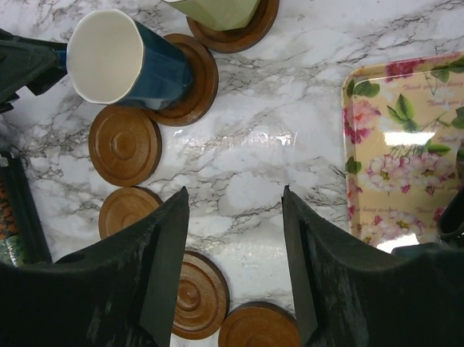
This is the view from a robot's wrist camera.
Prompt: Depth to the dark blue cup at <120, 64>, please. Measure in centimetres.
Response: 27.7 centimetres

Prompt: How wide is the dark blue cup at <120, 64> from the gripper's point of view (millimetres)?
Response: 76 millimetres

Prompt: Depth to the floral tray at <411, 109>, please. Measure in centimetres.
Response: 30.0 centimetres

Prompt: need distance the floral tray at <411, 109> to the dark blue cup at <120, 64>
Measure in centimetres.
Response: 27.4 centimetres

